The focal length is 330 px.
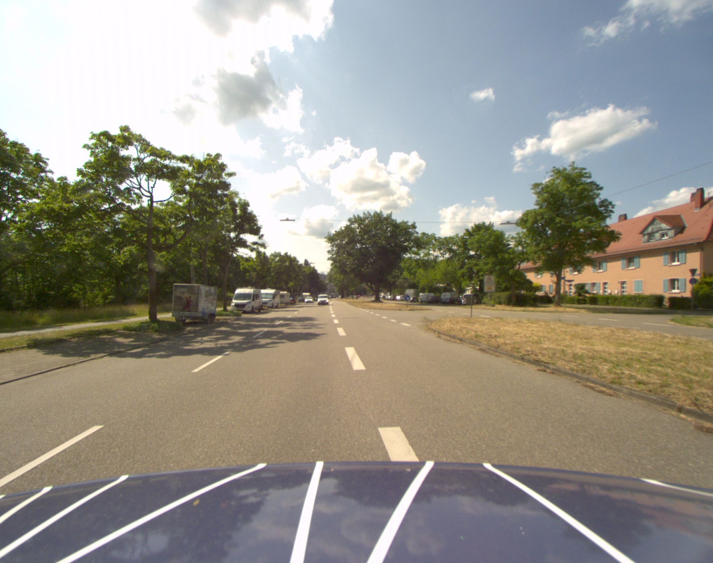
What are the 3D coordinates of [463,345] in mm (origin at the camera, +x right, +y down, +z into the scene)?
(3159, 1971, 10222)

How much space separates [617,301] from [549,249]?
13.8m

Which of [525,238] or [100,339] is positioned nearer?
[100,339]

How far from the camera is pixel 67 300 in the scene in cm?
2564

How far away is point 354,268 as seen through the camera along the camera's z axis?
180 feet

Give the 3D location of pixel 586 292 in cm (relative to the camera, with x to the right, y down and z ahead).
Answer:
(2991, 161, 4696)

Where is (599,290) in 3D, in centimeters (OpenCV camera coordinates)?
(3132, 140, 4669)

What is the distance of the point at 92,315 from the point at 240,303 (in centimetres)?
1207

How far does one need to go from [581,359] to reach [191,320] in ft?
57.3

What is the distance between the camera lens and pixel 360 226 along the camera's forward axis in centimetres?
5610

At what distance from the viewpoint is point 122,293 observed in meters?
36.8

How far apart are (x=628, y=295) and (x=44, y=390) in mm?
52380

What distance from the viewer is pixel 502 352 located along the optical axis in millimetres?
8683

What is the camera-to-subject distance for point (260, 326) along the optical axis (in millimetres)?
18082

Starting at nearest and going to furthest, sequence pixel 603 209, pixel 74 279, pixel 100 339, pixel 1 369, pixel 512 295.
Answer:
1. pixel 1 369
2. pixel 100 339
3. pixel 74 279
4. pixel 603 209
5. pixel 512 295

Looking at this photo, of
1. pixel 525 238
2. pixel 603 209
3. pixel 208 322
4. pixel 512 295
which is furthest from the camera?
pixel 512 295

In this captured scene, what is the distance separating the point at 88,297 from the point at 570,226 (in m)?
48.6

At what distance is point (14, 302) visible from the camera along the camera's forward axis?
21590 mm

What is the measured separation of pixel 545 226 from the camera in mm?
33987

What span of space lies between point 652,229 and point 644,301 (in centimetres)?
942

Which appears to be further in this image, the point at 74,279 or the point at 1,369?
the point at 74,279

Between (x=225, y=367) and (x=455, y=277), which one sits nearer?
(x=225, y=367)

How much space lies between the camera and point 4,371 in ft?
22.4
